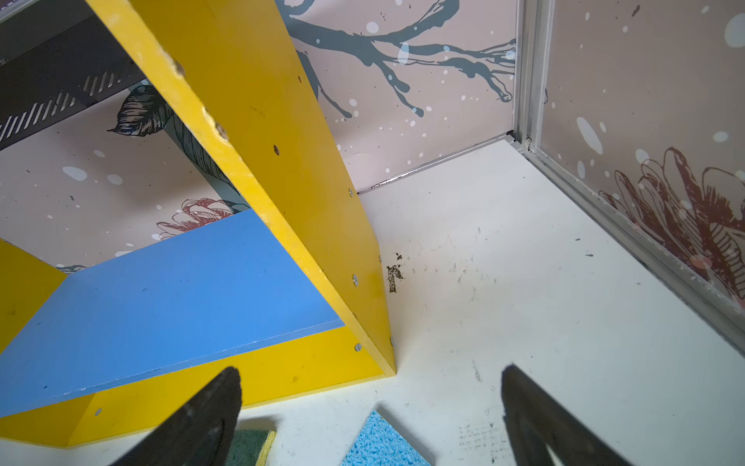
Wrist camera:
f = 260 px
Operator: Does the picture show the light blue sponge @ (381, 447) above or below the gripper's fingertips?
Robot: below
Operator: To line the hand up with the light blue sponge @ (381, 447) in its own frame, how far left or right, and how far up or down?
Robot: right 0.9 centimeters, then down 20.9 centimeters
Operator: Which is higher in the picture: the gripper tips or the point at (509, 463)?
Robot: the gripper tips
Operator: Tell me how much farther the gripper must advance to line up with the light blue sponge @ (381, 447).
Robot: ~8.1 centimeters
